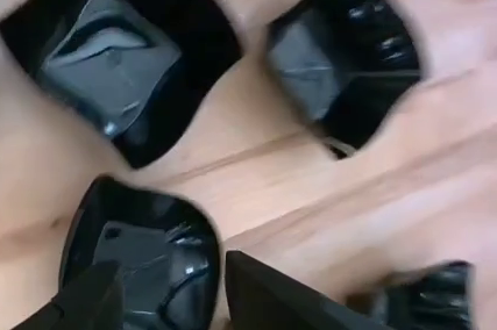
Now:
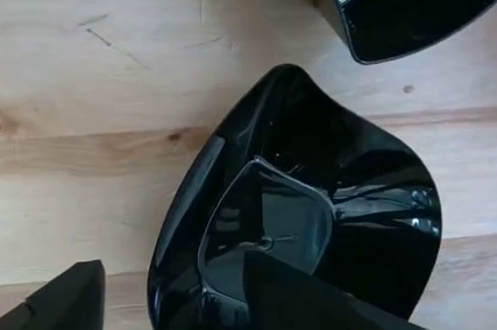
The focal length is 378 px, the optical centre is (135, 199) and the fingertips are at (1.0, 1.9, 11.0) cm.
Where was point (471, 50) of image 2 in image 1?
[215, 123]
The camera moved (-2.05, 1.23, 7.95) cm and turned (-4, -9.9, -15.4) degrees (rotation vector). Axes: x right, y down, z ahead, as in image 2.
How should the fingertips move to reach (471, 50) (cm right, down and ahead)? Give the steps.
Match in image 1: (215, 123)
Lens distortion: small
Corrected for the turn = (215, 123) rotated by (4, 9.9, 15.4) degrees = (310, 125)
Parallax in x = 310 - 471 = -161 px
Pixels from centre = 310 - 135 = 175 px
Depth = (focal length · move right - pixels from centre · move ahead) / parallax = (378 · (-2.05) - 175 · 7.95) / (-161) = (-774.9 - 1391.25) / (-161) = -2166.15 / (-161) = 13.5 cm
Right of the camera ≈ 12.2 cm
Down from the camera ≈ -5.4 cm
Offset = (right, down, depth) - fingertips = (12.2, -5.4, 13.5) - (1.0, 1.9, 11.0) = (11.2, -7.3, 2.5) cm
Would closing now pinch that exact spot? no
